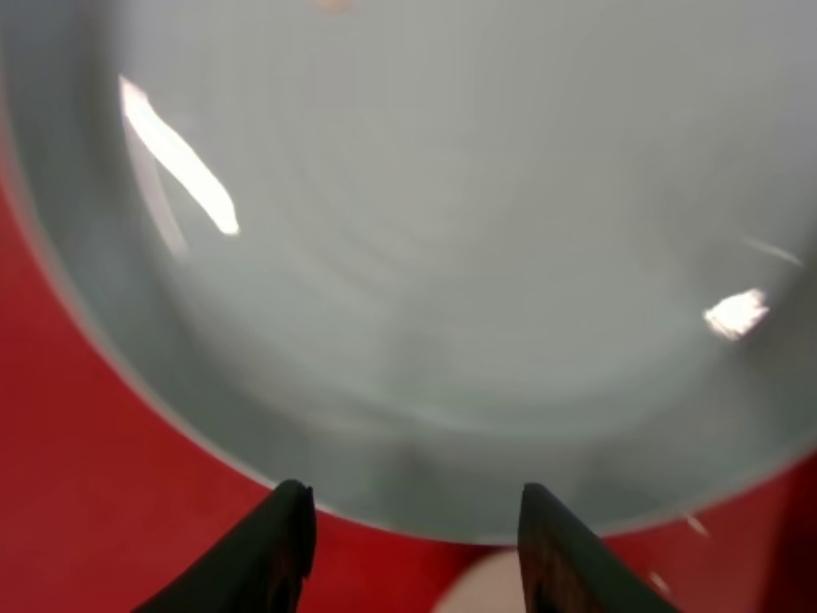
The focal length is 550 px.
Query: Report the distance the red tray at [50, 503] lies ahead of the fingertips along the gripper's heading.
Result: 1.1 inches
Query: How far do I shift left or right to line up with the red tray?
Result: 3.4 inches left
